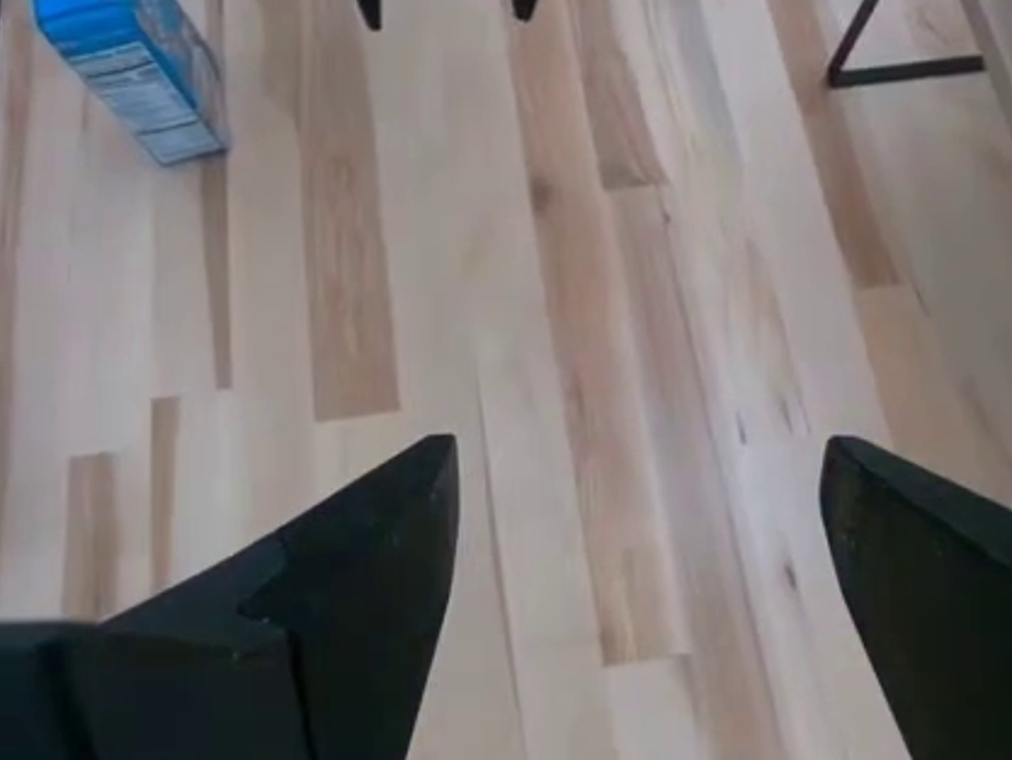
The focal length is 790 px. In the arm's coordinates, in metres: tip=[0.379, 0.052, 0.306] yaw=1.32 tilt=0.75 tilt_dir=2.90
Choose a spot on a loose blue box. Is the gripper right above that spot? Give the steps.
Loose blue box: at (127, 30)
Where the gripper would land: (604, 608)
Error right in the picture: about -0.228 m
Error up in the picture: about 0.254 m
Picture right, in the arm's axes = (cos(yaw), sin(yaw)) = (cos(1.32), sin(1.32)) = (0.248, 0.969)
Picture up, in the arm's axes = (-sin(yaw), cos(yaw)) = (-0.969, 0.248)
Move = error right * picture right + error up * picture up = -0.228 * (0.248, 0.969) + 0.254 * (-0.969, 0.248) = (-0.303, -0.158) m
New position = tip + move = (0.379, 0.052) + (-0.303, -0.158) = (0.076, -0.106) m
Distance to move = sqrt((-0.303)^2 + (-0.158)^2) = 0.342 m
Lined up (within 0.02 m)? 0.342 >= 0.02, so no
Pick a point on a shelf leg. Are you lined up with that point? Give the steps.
Shelf leg: at (860, 23)
Where the gripper would land: (604, 608)
Error right in the picture: about 0.151 m
Error up in the picture: about 0.314 m
Picture right, in the arm's axes = (cos(yaw), sin(yaw)) = (cos(1.32), sin(1.32)) = (0.248, 0.969)
Picture up, in the arm's axes = (-sin(yaw), cos(yaw)) = (-0.969, 0.248)
Move = error right * picture right + error up * picture up = 0.151 * (0.248, 0.969) + 0.314 * (-0.969, 0.248) = (-0.267, 0.224) m
New position = tip + move = (0.379, 0.052) + (-0.267, 0.224) = (0.112, 0.276) m
Distance to move = sqrt((-0.267)^2 + 0.224^2) = 0.349 m
Lined up (within 0.02 m)? 0.349 >= 0.02, so no
